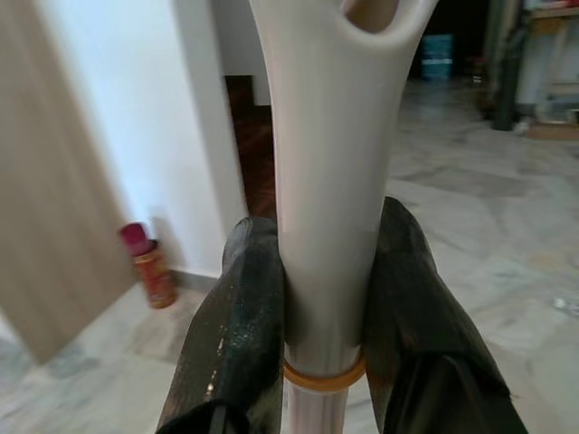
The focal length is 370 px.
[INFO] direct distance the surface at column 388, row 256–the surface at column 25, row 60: 1.177 meters
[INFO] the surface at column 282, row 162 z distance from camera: 0.066 meters
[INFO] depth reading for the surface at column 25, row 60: 0.941 meters
